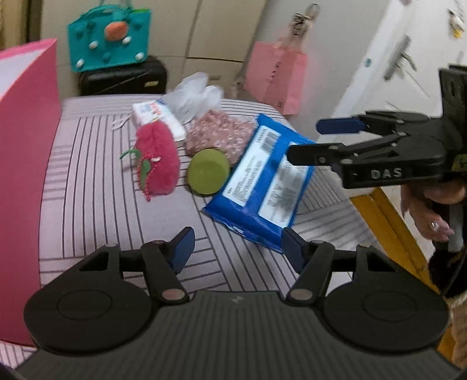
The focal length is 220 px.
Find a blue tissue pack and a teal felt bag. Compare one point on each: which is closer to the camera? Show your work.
Blue tissue pack: pixel (258, 201), depth ≈ 20.1 cm
Teal felt bag: pixel (111, 36), depth ≈ 50.7 cm
Compare the depths: 20.1 < 50.7
Closer to the camera: blue tissue pack
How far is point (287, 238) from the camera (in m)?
0.132
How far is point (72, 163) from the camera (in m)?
0.183
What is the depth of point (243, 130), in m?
0.232
